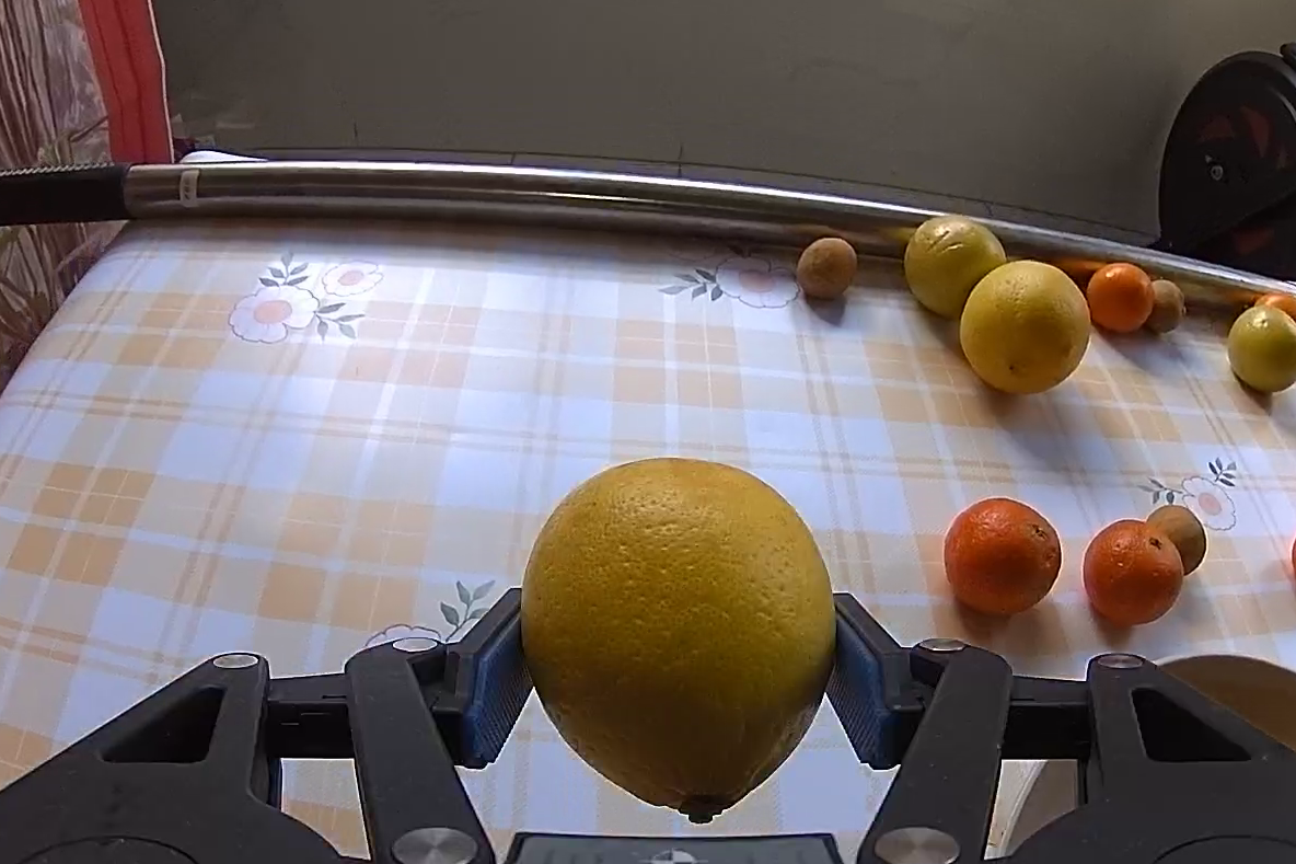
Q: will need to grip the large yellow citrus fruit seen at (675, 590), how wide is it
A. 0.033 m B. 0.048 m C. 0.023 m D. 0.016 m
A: B.
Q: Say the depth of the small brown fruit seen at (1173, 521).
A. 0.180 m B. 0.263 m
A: B.
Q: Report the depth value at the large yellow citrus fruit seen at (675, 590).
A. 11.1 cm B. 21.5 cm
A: A.
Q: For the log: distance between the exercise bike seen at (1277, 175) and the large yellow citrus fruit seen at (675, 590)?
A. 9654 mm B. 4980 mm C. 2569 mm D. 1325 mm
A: D.
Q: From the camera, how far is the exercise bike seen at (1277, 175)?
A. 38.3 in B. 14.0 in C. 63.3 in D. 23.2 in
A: A.
